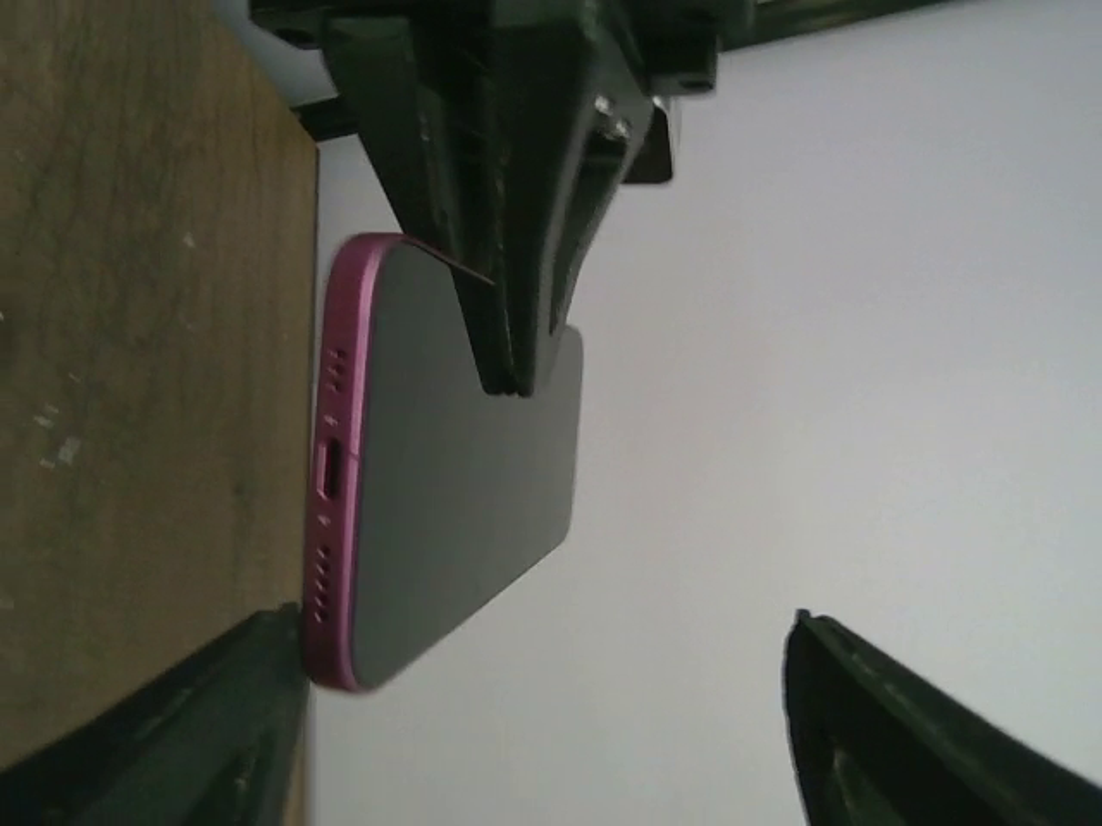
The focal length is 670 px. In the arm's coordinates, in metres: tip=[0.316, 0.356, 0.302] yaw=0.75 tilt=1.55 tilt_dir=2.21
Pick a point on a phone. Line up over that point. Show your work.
Phone: pixel (441, 480)
Spot straight below the gripper: (368, 678)
Offset right in the picture ≈ -0.006 m (measured in the arm's xy plane; from this camera angle, the point appears right of the landing spot)
Offset up in the picture ≈ 0.039 m
Picture right, in the arm's axes = (cos(yaw), sin(yaw)) = (cos(0.75), sin(0.75)) = (0.732, 0.682)
Picture up, in the arm's axes = (-sin(yaw), cos(yaw)) = (-0.682, 0.732)
Move = offset right × picture right + offset up × picture up = -0.006 × (0.732, 0.682) + 0.039 × (-0.682, 0.732) = (-0.031, 0.024) m
Goal = tip + move = (0.316, 0.356) + (-0.031, 0.024) = (0.285, 0.380) m
Length of the move = √((-0.031)² + 0.024²) = 0.039 m
Lined up before the move (within 0.02 m)? 0.039 ≥ 0.02, so no
